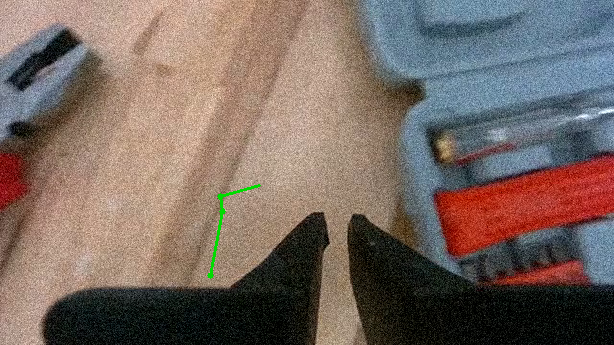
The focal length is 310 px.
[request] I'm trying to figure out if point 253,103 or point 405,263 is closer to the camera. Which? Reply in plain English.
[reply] Point 405,263 is nearer.
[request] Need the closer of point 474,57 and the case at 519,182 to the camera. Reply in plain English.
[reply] It looks like the case at 519,182 is nearer.
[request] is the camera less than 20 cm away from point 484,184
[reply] yes
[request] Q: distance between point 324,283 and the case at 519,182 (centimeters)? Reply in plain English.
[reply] Just about 8.8 cm.
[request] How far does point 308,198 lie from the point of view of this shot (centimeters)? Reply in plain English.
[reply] Looks like 13.7 cm.
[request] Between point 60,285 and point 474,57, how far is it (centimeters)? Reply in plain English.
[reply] approx 20.3 cm
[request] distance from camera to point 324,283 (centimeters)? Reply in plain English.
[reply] Point 324,283 sits about 13.2 cm away.
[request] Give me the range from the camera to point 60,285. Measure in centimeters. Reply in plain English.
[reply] Somewhere near 12.2 cm.
